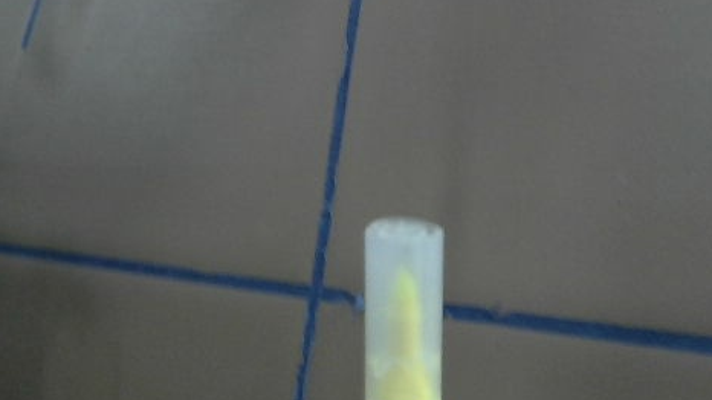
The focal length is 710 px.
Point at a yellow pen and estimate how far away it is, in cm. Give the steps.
Location: (405, 248)
Opposite edges: (365, 343), (440, 343)
Size in the image = 440 − 365 = 75 px
Physical size ≈ 1.5 cm
Distance = focal length × physical size / size in the image = 710 × 1.5 / 75 = 14.2 cm
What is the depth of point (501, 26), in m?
0.505
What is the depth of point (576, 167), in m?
0.447
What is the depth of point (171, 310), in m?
0.549
